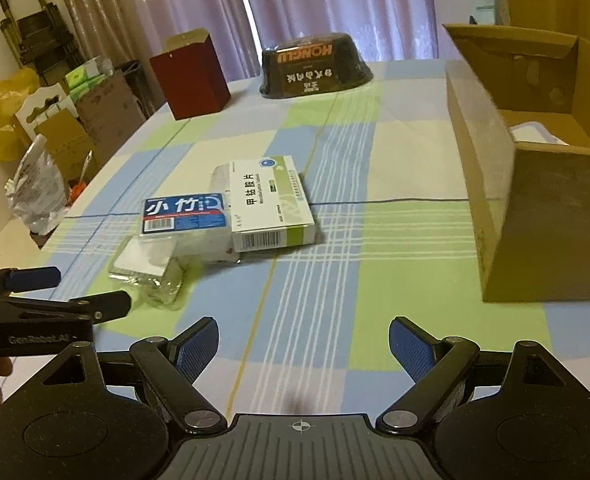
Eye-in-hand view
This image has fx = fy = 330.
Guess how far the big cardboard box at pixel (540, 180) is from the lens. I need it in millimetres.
Approximately 138 mm.
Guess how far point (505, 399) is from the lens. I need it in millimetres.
Approximately 54 mm.
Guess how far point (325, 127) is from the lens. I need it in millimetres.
Approximately 456 mm.
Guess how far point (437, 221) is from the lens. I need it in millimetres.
Approximately 286 mm.
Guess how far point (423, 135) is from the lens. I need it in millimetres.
Approximately 389 mm.
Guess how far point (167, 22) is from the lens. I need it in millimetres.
Approximately 1319 mm.
